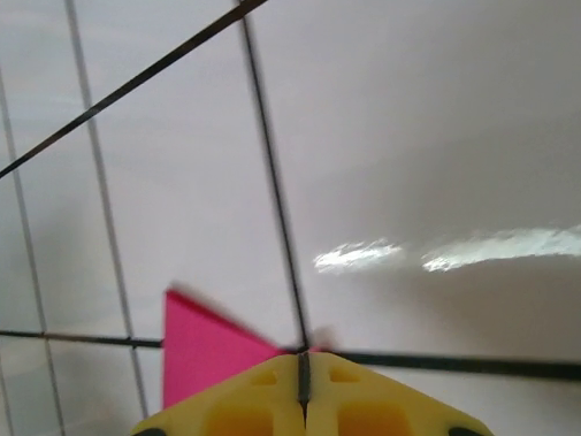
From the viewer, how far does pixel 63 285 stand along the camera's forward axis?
9.25 inches

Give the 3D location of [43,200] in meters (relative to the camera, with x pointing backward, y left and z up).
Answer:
(-0.240, 0.131, 0.009)

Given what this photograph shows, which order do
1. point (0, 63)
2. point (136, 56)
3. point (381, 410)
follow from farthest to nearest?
point (0, 63) → point (136, 56) → point (381, 410)

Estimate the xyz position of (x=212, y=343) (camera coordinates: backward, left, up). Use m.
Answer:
(-0.155, 0.026, -0.042)

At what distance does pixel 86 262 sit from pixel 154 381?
67mm

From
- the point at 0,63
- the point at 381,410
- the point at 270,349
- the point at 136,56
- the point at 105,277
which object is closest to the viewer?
the point at 381,410

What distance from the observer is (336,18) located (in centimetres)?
10.9

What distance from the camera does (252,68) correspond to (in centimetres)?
13.0

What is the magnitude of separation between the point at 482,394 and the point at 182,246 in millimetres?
106

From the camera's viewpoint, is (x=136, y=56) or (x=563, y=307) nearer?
(x=563, y=307)

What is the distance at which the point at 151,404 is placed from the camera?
19.0cm

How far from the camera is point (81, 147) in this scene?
0.671 ft

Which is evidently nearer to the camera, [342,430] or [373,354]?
[342,430]

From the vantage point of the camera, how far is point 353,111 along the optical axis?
109mm

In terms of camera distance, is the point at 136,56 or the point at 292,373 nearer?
the point at 292,373

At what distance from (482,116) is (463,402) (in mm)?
62

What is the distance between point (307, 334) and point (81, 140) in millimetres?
142

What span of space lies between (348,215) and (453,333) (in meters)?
0.04

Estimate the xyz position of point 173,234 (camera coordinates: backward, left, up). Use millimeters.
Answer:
(-165, 42, -6)

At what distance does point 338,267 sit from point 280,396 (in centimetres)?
5.0

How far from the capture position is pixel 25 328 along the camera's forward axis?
0.921ft

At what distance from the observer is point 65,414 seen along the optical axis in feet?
0.84

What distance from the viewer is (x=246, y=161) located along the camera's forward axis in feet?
0.45
